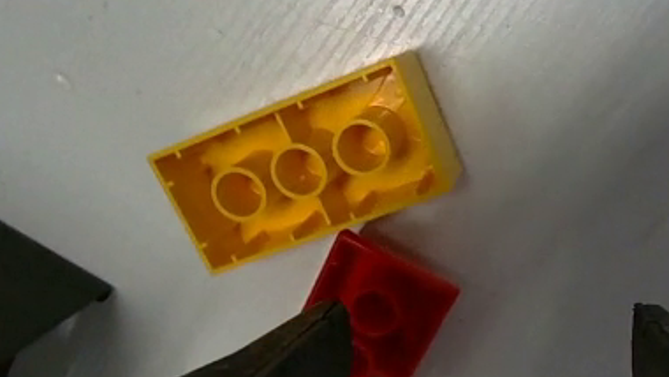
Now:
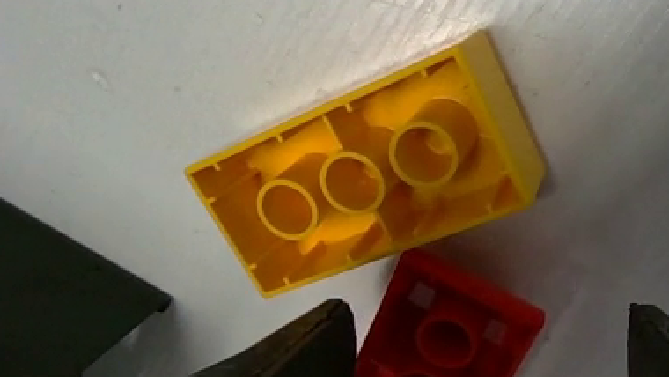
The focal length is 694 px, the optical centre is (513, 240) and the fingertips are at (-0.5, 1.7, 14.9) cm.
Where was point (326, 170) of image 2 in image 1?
[276, 159]
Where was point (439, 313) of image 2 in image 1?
[368, 286]
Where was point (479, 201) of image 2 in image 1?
[406, 190]
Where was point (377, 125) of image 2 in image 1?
[319, 128]
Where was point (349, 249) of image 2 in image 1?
[292, 230]
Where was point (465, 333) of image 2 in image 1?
[390, 304]
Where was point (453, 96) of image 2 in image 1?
[386, 103]
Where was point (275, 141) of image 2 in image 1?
[233, 133]
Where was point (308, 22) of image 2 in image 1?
[263, 38]
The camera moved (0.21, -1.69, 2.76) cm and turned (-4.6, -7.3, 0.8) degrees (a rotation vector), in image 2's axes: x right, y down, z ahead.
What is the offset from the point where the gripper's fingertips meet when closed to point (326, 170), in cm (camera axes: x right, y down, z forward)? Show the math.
Same point in image 1: (276, 159)
Lens distortion: small
With the camera's turn undone = (276, 159) rotated by (4.6, 7.3, -0.8) degrees = (367, 108)
Disparity in y = 108 - 170 = -62 px
Pixels from centre = 108 - 240 = -132 px
Depth = (focal length × move down - pixels from centre × move ahead) / disparity = (694 × (-1.69) - (-132) × 2.76) / (-62) = (-1172.86 - (-364.32)) / (-62) = -808.54 / (-62) = 13.0 cm
Right of the camera = (x - centre x) × depth / focal length = (326 - 513) × 13.0 / 694 = -3.5 cm
Down from the camera = (y - centre y) × depth / focal length = (170 - 240) × 13.0 / 694 = -1.3 cm
From the fingertips = (right, down, depth) - fingertips = (-3.5, -1.3, 13.0) - (-0.5, 1.7, 14.9) = (-3.0, -3.0, -1.9) cm
Would closing now pinch that exact spot? no
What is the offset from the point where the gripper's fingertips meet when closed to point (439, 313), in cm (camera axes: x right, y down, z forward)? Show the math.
Same point in image 1: (368, 286)
Lens distortion: small
With the camera's turn undone = (368, 286) rotated by (4.6, 7.3, -0.8) degrees = (459, 231)
Disparity in y = 231 - 313 = -82 px
Pixels from centre = 231 - 240 = -9 px
Depth = (focal length × move down - pixels from centre × move ahead) / disparity = (694 × (-1.69) - (-9) × 2.76) / (-82) = (-1172.86 - (-24.84)) / (-82) = -1148.02 / (-82) = 14.0 cm
Right of the camera = (x - centre x) × depth / focal length = (439 - 513) × 14.0 / 694 = -1.5 cm
Down from the camera = (y - centre y) × depth / focal length = (313 - 240) × 14.0 / 694 = 1.5 cm
From the fingertips = (right, down, depth) - fingertips = (-1.5, 1.5, 14.0) - (-0.5, 1.7, 14.9) = (-1.0, -0.2, -0.9) cm
Would closing now pinch that exact spot? yes
